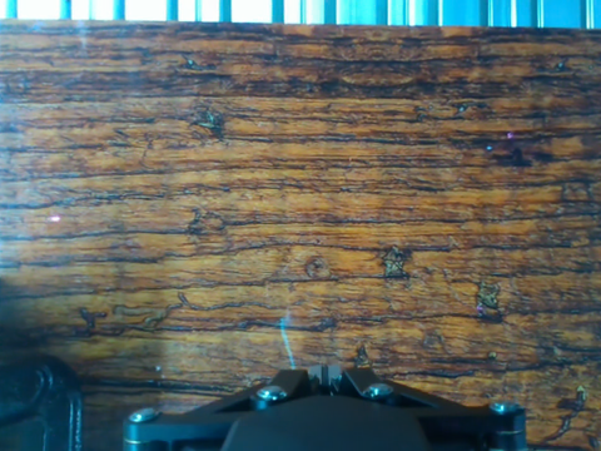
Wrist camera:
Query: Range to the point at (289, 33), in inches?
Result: 17.1 inches
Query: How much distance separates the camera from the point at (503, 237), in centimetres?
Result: 42.9 centimetres
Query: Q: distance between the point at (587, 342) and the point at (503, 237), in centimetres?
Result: 10.4 centimetres
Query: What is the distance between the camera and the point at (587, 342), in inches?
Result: 16.8 inches
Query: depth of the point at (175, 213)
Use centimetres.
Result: 43.5 centimetres
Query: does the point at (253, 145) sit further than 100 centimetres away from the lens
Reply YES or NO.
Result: NO
